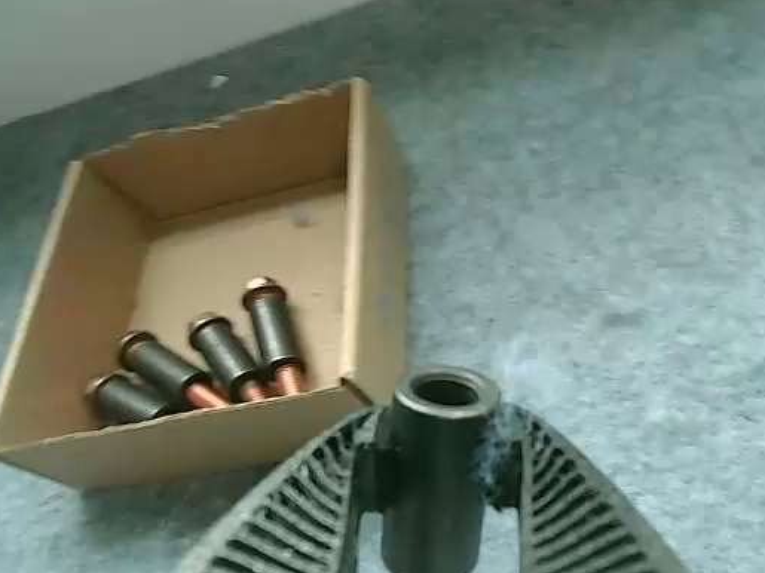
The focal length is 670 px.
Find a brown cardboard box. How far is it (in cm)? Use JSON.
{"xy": [285, 190], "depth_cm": 34.5}
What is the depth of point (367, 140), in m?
0.279
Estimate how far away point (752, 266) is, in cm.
25.3
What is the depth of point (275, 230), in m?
0.331
